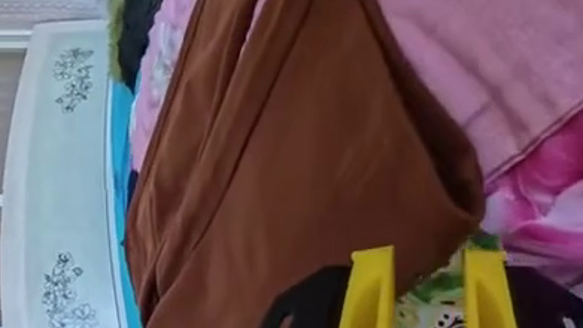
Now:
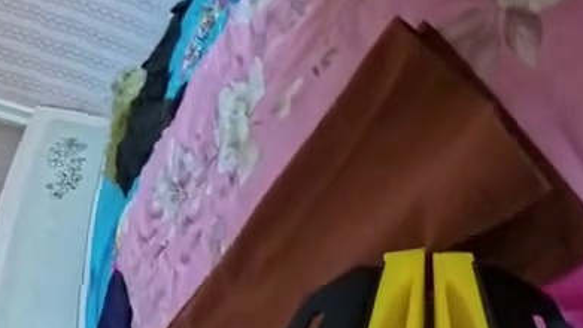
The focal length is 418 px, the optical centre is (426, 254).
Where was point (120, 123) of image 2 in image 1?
[117, 20]
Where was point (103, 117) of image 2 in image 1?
[102, 18]
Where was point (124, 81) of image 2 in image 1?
out of view
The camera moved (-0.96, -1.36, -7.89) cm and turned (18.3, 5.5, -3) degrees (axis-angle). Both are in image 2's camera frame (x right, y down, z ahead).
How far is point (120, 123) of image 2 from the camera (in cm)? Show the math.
Same point in image 1: (117, 20)
Lens distortion: too large to triangulate
Depth ≈ 118.3 cm
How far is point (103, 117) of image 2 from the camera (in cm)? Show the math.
Same point in image 1: (102, 18)
Lens distortion: too large to triangulate
Depth ≈ 169.1 cm
